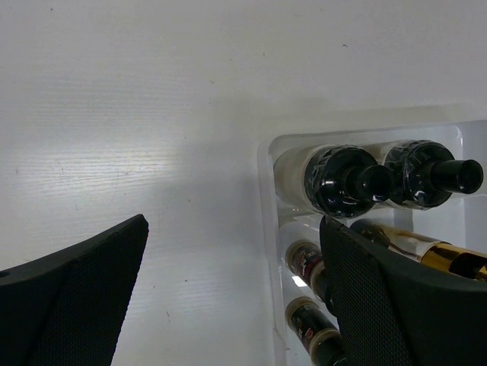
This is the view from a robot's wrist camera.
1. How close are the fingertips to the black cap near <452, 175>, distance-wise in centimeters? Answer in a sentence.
Distance is 16.9 cm.
